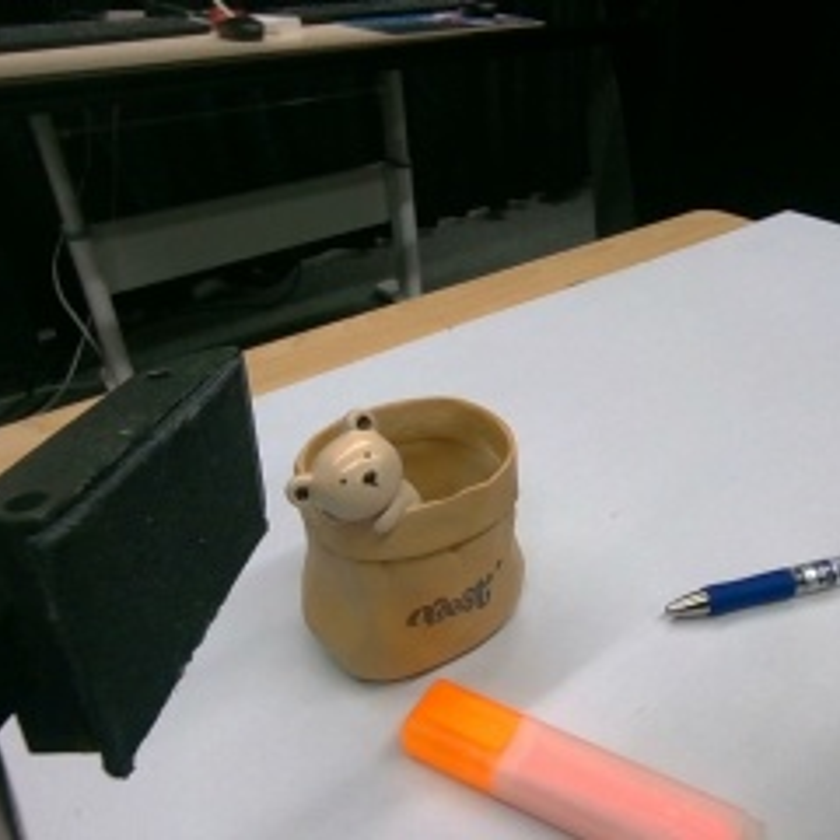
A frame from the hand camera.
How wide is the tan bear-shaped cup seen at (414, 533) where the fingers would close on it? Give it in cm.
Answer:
7.3
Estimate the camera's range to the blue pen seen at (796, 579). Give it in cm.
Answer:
31.1
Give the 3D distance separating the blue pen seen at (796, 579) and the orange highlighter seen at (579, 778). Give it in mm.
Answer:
129
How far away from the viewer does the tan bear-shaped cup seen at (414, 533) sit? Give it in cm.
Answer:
24.7
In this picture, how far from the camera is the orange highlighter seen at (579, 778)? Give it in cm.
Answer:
23.4
